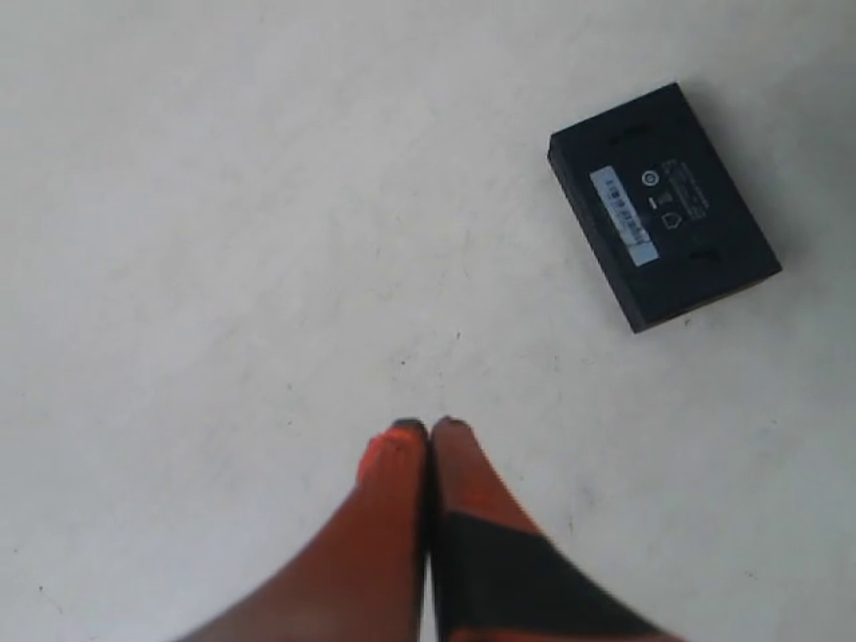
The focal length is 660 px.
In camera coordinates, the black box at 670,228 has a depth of 238 mm.
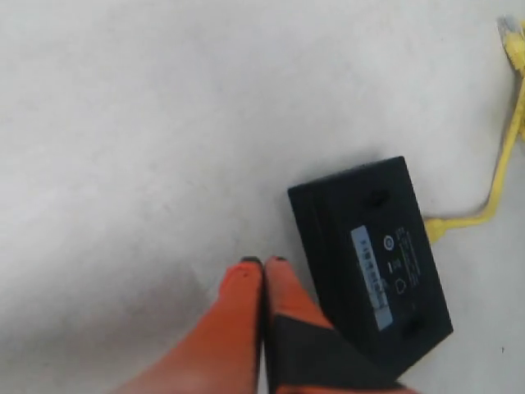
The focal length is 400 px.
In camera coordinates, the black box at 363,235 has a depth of 162 mm.
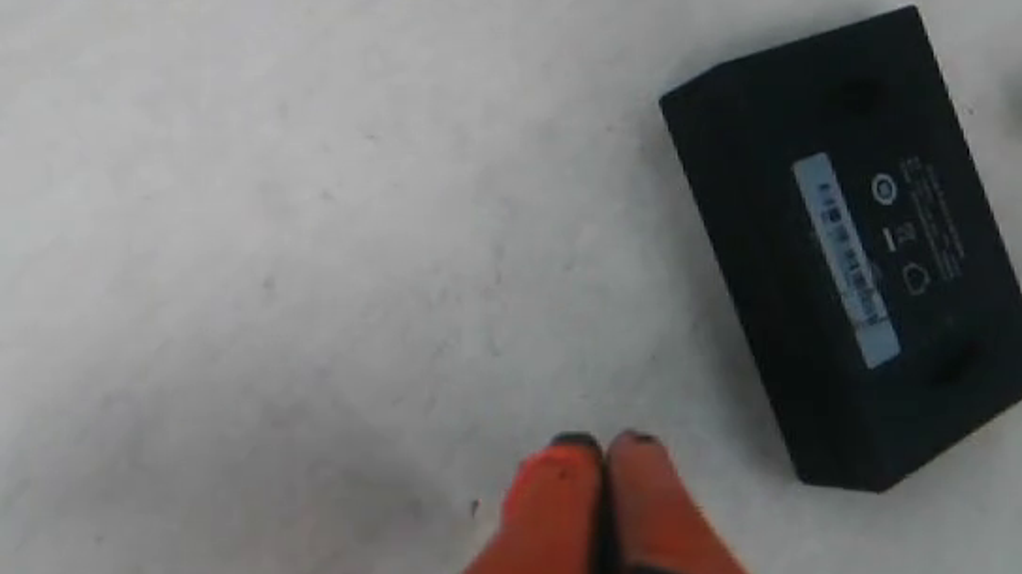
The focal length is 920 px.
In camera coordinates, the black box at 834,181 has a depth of 169 mm.
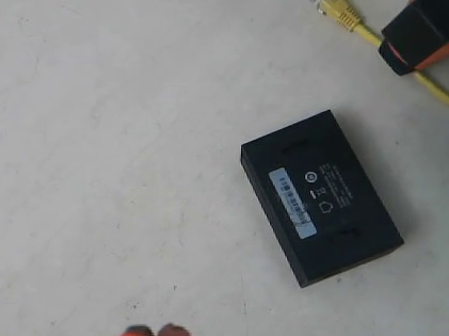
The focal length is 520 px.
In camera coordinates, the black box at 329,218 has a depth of 267 mm.
